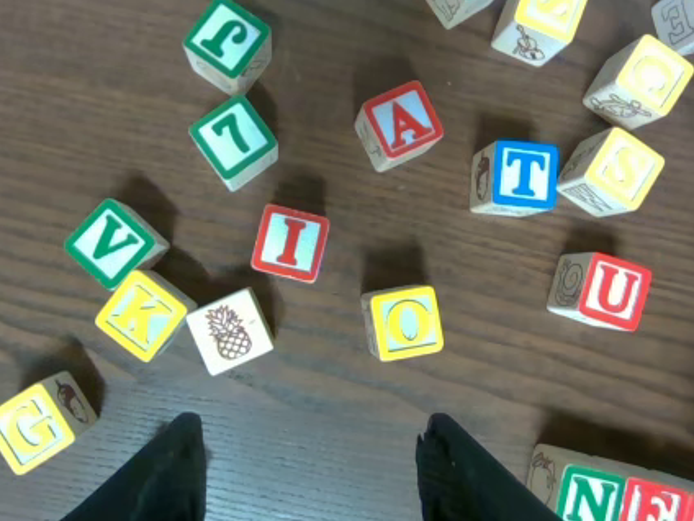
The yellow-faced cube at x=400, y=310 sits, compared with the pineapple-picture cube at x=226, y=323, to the right in the photo.
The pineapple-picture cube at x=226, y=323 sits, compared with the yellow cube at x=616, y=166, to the left in the photo.
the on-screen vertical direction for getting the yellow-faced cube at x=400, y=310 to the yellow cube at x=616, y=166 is up
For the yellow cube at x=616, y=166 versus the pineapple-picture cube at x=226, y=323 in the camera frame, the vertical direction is up.
